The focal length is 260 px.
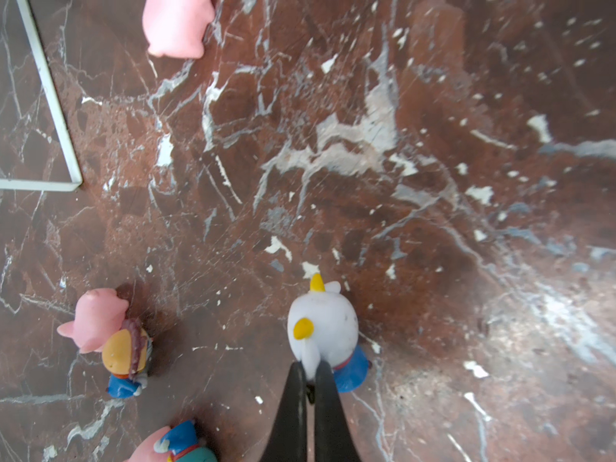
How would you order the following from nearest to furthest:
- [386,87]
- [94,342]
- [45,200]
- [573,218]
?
1. [573,218]
2. [386,87]
3. [94,342]
4. [45,200]

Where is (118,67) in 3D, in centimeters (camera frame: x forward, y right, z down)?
(18.8, -13.7, -11.0)

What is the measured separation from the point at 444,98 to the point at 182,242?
16.6 cm

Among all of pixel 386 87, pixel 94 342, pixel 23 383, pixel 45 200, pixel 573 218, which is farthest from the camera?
pixel 23 383

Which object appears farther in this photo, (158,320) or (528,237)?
(158,320)

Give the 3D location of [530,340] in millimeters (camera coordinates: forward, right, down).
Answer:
(99, 86, 40)

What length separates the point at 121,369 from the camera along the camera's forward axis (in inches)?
6.81

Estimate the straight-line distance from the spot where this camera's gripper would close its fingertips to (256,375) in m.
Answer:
0.08

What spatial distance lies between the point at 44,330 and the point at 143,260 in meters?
0.17

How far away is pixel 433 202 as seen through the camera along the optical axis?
109 millimetres

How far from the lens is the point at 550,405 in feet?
0.32

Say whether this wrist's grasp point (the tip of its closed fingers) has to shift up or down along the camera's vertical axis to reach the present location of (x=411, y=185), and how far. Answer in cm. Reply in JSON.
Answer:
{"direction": "up", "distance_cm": 6.9}

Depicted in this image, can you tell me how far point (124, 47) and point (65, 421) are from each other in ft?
1.07

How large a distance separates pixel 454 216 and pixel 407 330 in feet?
0.17

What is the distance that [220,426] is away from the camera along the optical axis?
0.561 feet

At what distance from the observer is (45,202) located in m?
0.24

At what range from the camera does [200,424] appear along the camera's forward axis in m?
0.18

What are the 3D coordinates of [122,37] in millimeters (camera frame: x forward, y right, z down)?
(184, -130, -127)

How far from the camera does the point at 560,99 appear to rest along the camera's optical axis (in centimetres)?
9.0

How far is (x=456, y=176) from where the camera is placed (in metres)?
0.10

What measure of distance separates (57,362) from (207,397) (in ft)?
0.65

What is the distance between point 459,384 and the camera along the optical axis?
0.362ft

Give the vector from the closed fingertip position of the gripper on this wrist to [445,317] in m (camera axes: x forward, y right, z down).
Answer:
(0.016, 0.058, -0.016)

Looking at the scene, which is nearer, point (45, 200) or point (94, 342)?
point (94, 342)

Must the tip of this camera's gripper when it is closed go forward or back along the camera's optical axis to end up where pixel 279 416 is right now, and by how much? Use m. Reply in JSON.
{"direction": "back", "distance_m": 0.025}

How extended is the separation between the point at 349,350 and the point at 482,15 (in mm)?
131

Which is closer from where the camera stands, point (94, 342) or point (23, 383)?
point (94, 342)
